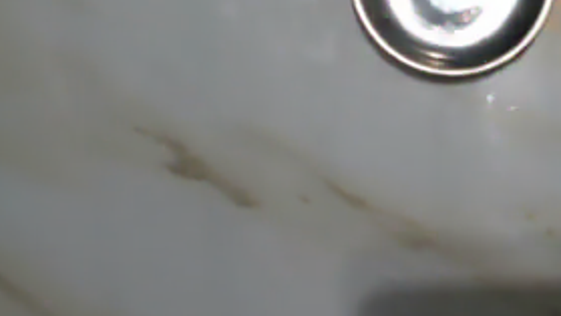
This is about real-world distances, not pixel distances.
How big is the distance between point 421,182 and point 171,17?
0.385 ft

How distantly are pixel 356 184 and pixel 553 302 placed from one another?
0.09 meters

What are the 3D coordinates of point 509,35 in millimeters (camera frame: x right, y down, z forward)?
(88, -48, 343)

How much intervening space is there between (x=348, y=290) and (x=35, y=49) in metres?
0.15

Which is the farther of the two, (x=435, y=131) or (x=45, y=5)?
(x=45, y=5)

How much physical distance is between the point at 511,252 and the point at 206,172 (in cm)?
12.4

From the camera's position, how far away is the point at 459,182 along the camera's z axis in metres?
0.35

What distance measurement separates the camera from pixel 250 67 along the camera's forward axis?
0.36m

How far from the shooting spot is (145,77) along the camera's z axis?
0.37m

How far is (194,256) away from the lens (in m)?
0.37

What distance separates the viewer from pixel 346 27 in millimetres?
356

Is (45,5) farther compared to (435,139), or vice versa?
(45,5)

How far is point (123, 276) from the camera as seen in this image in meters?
0.37

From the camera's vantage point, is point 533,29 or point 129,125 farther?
point 129,125

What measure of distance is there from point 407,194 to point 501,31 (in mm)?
74

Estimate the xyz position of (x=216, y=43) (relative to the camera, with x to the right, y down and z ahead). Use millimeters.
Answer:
(-25, -45, 365)

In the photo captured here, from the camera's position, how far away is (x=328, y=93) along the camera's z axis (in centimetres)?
35.8

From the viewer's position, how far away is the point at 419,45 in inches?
13.77

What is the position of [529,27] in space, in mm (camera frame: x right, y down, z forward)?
(96, -51, 341)

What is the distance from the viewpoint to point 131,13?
37.1 cm
